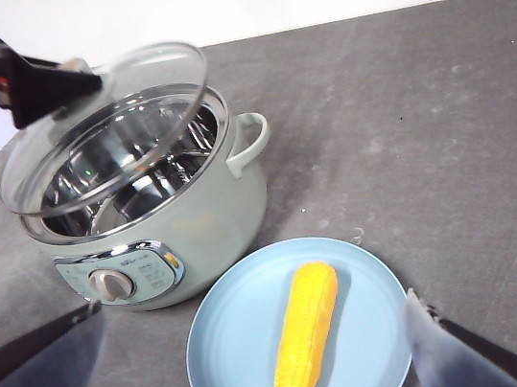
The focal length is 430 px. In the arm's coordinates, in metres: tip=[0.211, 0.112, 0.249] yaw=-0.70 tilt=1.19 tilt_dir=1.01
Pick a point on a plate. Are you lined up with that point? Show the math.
Plate: at (231, 344)
Going straight down, the gripper lands: below the picture
Offset right in the picture ≈ -0.098 m
Offset up in the picture ≈ 0.135 m
Picture right, in the arm's axes = (cos(yaw), sin(yaw)) = (cos(-0.70), sin(-0.70)) = (0.765, -0.644)
Picture up, in the arm's axes = (-sin(yaw), cos(yaw)) = (0.644, 0.765)
Move = offset right × picture right + offset up × picture up = -0.098 × (0.765, -0.644) + 0.135 × (0.644, 0.765) = (0.012, 0.166) m
New position = tip + move = (0.211, 0.112) + (0.012, 0.166) = (0.223, 0.278) m
Length of the move = √(0.012² + 0.166²) = 0.166 m
Lined up (within 0.02 m)? 0.166 ≥ 0.02, so no
